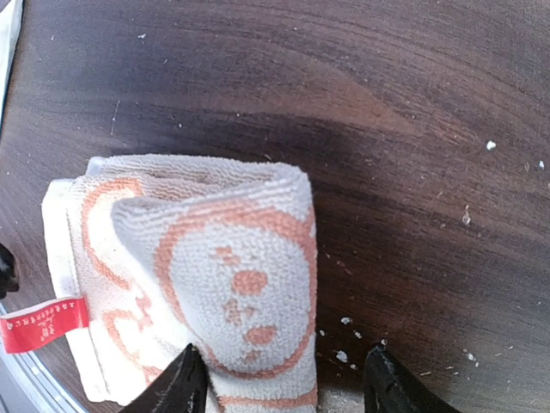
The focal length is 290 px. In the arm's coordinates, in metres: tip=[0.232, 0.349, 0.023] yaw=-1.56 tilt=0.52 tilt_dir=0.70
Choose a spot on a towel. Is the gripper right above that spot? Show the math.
Towel: at (184, 249)
Spot straight below the gripper: (284, 361)
Gap right in the picture ≈ -0.013 m
Gap up in the picture ≈ 0.045 m
Picture right, in the arm's axes = (cos(yaw), sin(yaw)) = (cos(-1.56), sin(-1.56)) = (0.011, -1.000)
Picture up, in the arm's axes = (-sin(yaw), cos(yaw)) = (1.000, 0.011)
Move = gap right · picture right + gap up · picture up = -0.013 · (0.011, -1.000) + 0.045 · (1.000, 0.011) = (0.045, 0.013) m
Target = tip + move = (0.232, 0.349) + (0.045, 0.013) = (0.277, 0.362) m
Length of the move = √(0.045² + 0.013²) = 0.047 m
Lined up (within 0.02 m)? 0.047 ≥ 0.02, so no
